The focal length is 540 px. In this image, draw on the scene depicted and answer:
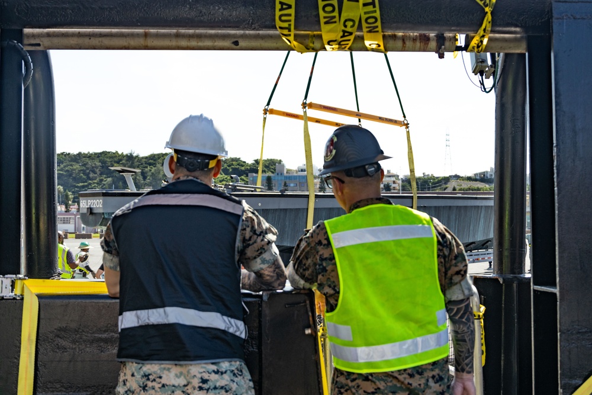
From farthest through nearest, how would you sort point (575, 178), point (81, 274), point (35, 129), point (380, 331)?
point (81, 274) > point (35, 129) > point (575, 178) > point (380, 331)

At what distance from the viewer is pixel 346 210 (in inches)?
101

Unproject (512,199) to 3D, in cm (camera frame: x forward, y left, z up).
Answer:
(421, -169, -2)

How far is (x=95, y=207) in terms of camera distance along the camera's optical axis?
1482 centimetres

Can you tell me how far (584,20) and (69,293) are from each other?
3.42 m

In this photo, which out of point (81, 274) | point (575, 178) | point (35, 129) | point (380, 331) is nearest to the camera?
point (380, 331)

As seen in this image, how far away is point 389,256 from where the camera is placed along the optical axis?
2.29 metres

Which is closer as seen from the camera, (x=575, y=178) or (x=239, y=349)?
(x=239, y=349)

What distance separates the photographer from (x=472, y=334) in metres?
2.47

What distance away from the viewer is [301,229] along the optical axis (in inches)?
696

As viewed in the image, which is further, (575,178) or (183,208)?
(575,178)

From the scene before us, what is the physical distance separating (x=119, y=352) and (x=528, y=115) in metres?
2.76

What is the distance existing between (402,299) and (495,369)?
219cm

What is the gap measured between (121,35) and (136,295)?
6.06 feet

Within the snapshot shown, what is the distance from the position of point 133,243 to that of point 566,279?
2.44 metres

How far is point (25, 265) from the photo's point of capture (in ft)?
12.6

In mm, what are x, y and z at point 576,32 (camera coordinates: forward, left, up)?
(3236, -1685, 993)

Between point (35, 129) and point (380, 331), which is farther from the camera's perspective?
point (35, 129)

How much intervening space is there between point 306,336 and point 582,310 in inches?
63.5

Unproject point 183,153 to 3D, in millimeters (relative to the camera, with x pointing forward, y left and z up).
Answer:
(2520, 528, 205)

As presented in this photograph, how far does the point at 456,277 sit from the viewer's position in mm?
2408

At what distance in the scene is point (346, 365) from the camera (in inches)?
91.8

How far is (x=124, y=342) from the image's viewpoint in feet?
7.57
